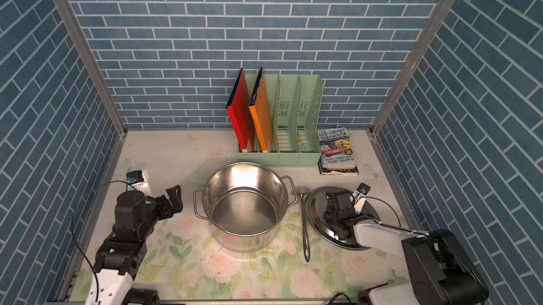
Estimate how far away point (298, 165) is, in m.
1.083
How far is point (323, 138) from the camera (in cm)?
115.4
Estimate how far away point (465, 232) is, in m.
0.781
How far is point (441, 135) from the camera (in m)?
0.873
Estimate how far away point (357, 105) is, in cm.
117.8
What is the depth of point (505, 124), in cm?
66.6
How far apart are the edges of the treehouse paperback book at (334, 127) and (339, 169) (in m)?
0.207
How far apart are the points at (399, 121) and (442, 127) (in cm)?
24.5
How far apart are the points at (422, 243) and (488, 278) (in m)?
0.449
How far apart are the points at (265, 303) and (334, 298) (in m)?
0.199
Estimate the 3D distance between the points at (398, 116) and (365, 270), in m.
0.646
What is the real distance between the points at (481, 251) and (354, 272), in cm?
33.7
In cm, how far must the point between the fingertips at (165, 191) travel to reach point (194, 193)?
8.9
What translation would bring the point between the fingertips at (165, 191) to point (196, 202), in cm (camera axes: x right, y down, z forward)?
8.7, 3.6, 1.9
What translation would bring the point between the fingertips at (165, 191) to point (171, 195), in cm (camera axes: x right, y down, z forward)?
4.0, -0.1, -8.8
